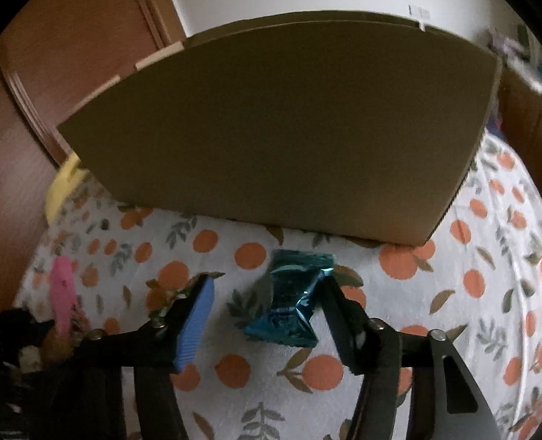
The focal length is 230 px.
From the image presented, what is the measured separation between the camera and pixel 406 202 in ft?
0.318

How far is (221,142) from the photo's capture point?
0.101 m

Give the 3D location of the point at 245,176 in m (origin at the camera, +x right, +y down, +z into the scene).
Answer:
(-0.014, -0.023, 0.119)

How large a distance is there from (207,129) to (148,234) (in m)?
0.130

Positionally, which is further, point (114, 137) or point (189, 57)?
point (114, 137)

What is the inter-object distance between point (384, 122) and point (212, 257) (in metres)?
0.134

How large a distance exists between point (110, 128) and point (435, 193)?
0.621ft

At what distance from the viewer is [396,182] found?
89mm

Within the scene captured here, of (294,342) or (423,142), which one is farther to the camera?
(294,342)

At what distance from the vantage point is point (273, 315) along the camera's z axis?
0.329 ft

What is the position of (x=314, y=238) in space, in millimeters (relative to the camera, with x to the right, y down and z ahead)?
(29, 12, 148)

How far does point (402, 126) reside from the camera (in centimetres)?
6.7

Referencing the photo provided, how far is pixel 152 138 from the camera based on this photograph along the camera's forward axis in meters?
0.110

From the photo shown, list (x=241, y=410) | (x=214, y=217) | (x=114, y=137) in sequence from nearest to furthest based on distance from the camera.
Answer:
(x=241, y=410), (x=114, y=137), (x=214, y=217)

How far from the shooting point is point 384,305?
0.111m

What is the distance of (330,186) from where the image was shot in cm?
10.7

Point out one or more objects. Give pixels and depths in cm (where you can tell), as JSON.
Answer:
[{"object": "pink packet", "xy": [62, 293]}, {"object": "box", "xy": [272, 133], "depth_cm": 8.9}, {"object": "blue foil snack packet", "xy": [291, 301], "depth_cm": 10.3}]

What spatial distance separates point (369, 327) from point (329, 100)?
3.24 inches
